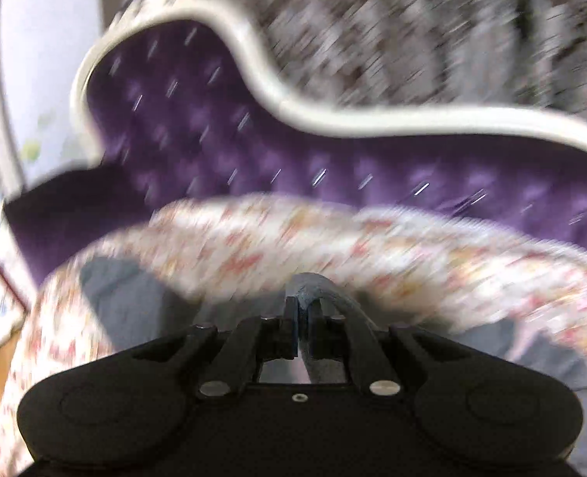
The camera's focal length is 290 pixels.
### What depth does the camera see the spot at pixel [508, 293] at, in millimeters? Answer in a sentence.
From the lens, the spot at pixel [508, 293] is about 263 millimeters away.

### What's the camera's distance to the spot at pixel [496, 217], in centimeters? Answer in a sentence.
The spot at pixel [496, 217] has a depth from the camera of 35.8 centimeters.

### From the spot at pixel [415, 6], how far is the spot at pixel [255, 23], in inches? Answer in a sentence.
The spot at pixel [255, 23] lies at a distance from the spot at pixel [415, 6] of about 12.9 inches.

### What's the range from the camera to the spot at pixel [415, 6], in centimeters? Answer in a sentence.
The estimated depth of the spot at pixel [415, 6] from the camera is 29.3 centimeters.

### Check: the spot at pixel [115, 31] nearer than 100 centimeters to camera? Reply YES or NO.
YES

